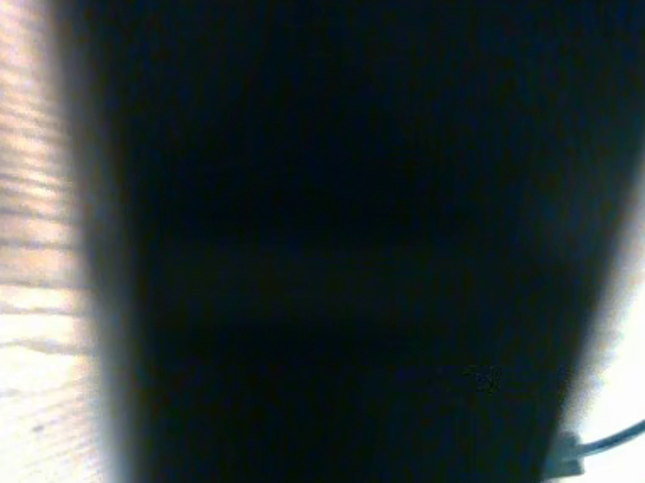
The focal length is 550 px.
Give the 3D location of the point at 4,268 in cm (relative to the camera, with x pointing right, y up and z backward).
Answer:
(-12.7, -1.1, -21.0)

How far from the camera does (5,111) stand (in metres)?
0.208

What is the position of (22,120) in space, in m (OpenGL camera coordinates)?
(-0.122, 0.049, -0.215)

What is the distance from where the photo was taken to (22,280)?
8.59 inches

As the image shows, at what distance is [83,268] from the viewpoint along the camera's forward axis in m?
0.246

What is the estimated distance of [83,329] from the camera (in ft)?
0.809

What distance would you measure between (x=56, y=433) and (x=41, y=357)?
36 millimetres

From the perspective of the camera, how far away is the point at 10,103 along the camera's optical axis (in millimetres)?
210

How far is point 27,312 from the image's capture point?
0.221 m

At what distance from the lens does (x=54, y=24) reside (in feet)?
0.727

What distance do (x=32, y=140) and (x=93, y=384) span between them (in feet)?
0.381

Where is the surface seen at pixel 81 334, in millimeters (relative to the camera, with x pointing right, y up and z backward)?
(-112, -43, -247)

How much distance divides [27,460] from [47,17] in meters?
0.187

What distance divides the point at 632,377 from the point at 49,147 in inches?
33.00

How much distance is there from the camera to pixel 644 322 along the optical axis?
807 millimetres

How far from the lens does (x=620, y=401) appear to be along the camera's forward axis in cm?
80.7
